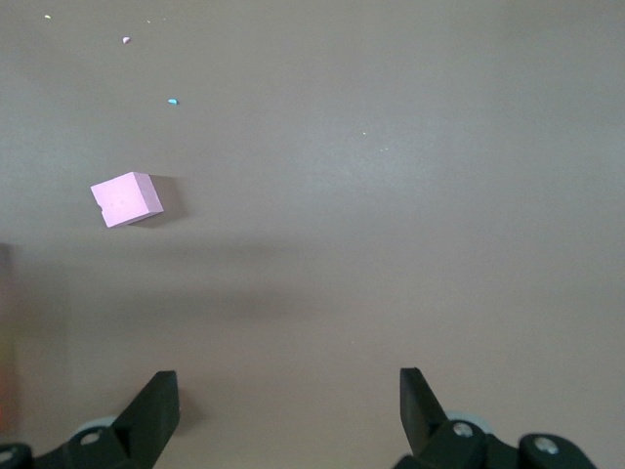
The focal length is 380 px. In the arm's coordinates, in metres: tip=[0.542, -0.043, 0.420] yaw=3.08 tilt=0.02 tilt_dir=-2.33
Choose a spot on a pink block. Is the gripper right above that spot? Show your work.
Pink block: at (127, 199)
Spot straight below the gripper: (301, 247)
Offset right in the picture ≈ -0.234 m
Offset up in the picture ≈ 0.077 m
Picture right, in the arm's axes = (cos(yaw), sin(yaw)) = (cos(3.08), sin(3.08)) = (-0.998, 0.062)
Picture up, in the arm's axes = (-sin(yaw), cos(yaw)) = (-0.062, -0.998)
Move = offset right × picture right + offset up × picture up = -0.234 × (-0.998, 0.062) + 0.077 × (-0.062, -0.998) = (0.229, -0.091) m
Goal = tip + move = (0.542, -0.043) + (0.229, -0.091) = (0.771, -0.134) m
Distance to move = √(0.229² + (-0.091)²) = 0.246 m
Lined up (within 0.02 m)? 0.246 ≥ 0.02, so no
